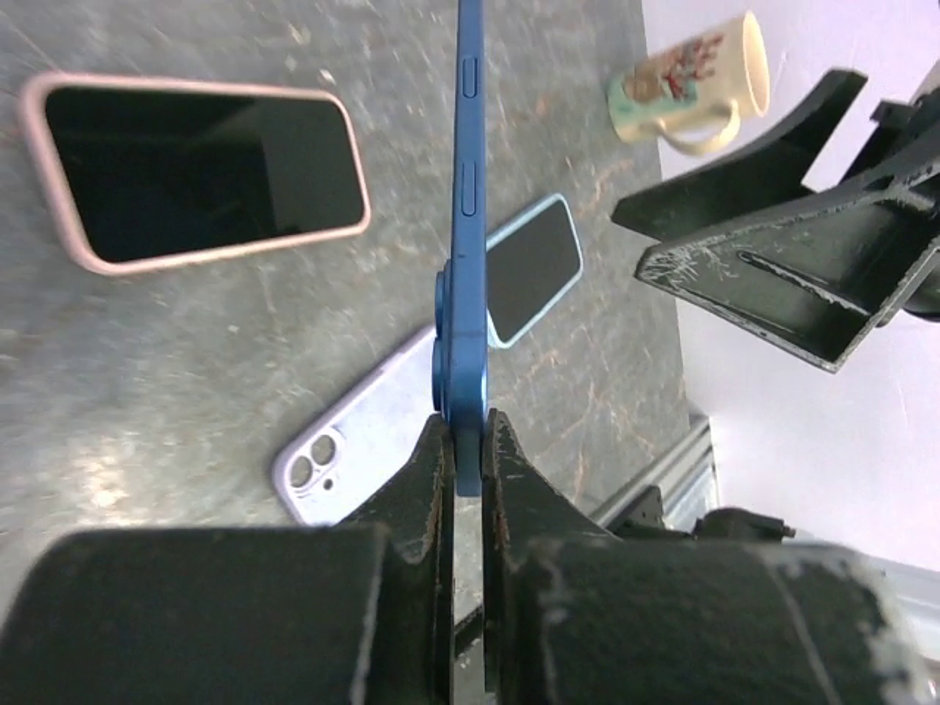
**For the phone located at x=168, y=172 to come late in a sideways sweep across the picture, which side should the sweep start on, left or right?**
right

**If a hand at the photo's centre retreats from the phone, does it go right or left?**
right

